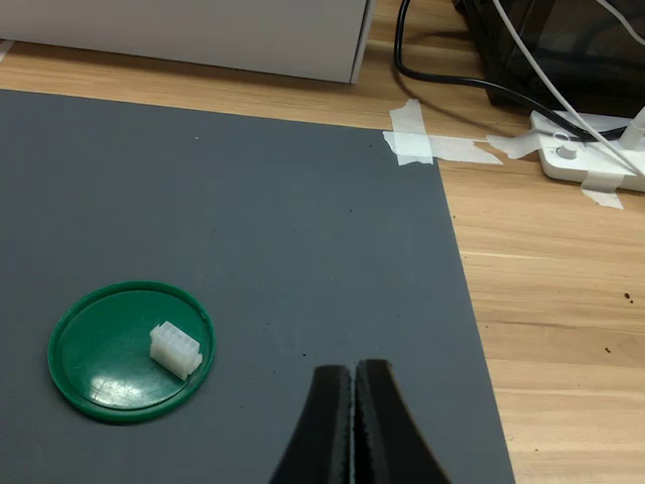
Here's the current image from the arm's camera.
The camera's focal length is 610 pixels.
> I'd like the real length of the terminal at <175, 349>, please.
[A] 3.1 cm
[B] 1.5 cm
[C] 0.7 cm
[A] 3.1 cm
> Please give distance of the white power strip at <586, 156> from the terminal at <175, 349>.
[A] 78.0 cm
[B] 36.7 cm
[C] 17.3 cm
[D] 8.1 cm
[B] 36.7 cm
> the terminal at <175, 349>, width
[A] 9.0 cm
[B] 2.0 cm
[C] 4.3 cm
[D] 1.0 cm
[B] 2.0 cm
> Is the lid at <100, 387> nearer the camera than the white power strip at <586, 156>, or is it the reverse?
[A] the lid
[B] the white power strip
[A] the lid
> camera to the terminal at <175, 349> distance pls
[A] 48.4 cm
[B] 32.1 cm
[B] 32.1 cm
